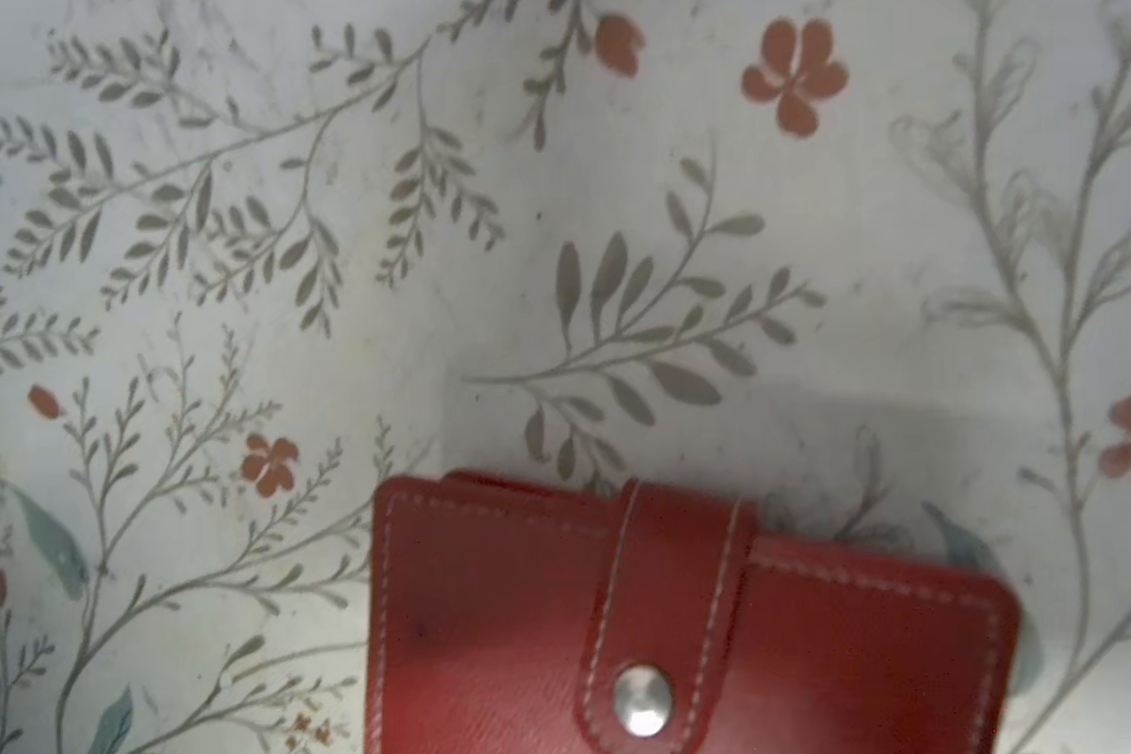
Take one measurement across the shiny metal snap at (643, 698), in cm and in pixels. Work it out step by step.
Physical size ~ 1.1 cm
Endpoints: (643, 664), (643, 737)
Apparent size = 737 - 664 = 73 px
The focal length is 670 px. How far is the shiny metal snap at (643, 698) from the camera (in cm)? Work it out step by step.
Depth = focal length * physical size / apparent size = 670 * 1.1 / 73 = 10.1 cm
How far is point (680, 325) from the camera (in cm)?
12.3
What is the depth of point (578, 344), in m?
0.13
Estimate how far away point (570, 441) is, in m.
0.13
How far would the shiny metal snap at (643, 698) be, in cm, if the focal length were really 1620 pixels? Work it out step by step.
Depth = focal length * physical size / apparent size = 1620 * 1.1 / 73 = 24.4 cm
